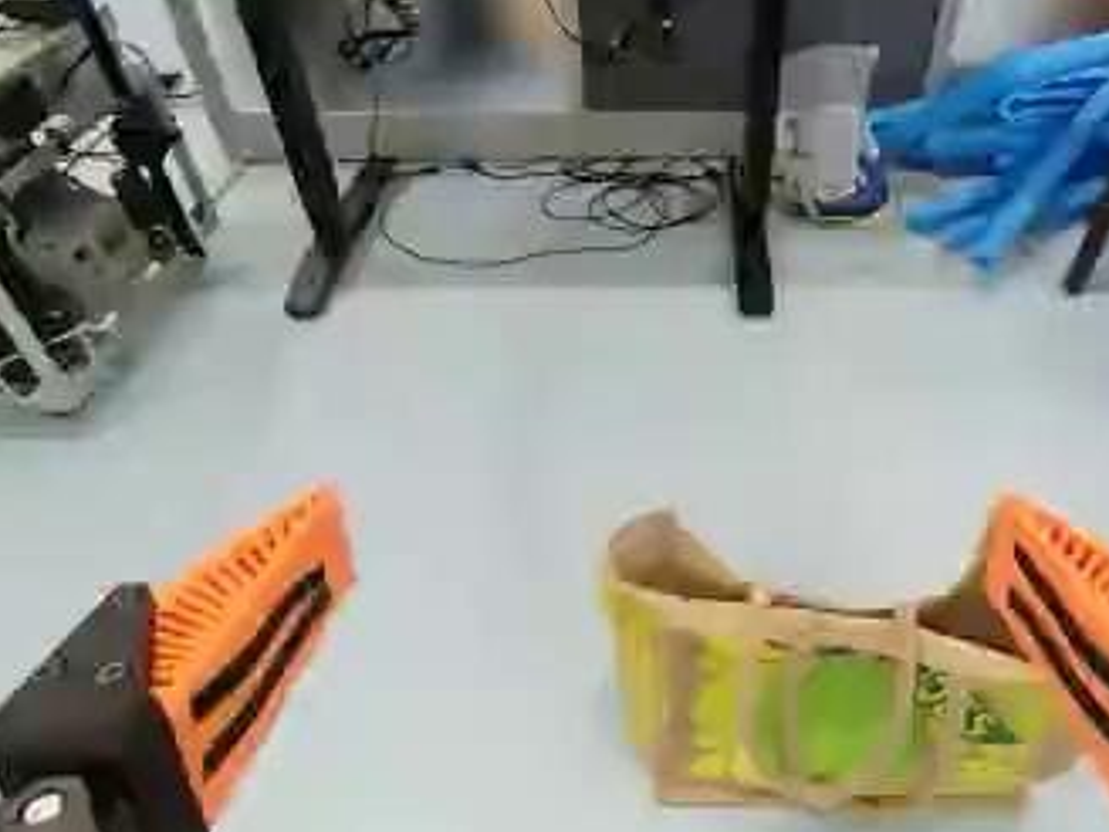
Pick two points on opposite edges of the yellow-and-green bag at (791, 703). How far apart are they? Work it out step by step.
Actual span ~ 47.1 cm
Edges: (609, 635), (1027, 793)
Span in pixels = sqrt((1027 - 609)**2 + (793 - 635)**2) = 447 px
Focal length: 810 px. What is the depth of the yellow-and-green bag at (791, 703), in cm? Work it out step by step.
Depth = focal length * actual span / span in pixels = 810 * 47.1 / 447 = 85.3 cm
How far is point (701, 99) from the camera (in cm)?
190.6
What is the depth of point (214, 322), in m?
1.531
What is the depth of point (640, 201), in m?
1.873
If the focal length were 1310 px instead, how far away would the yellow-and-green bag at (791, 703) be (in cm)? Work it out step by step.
Depth = focal length * actual span / span in pixels = 1310 * 47.1 / 447 = 138.0 cm
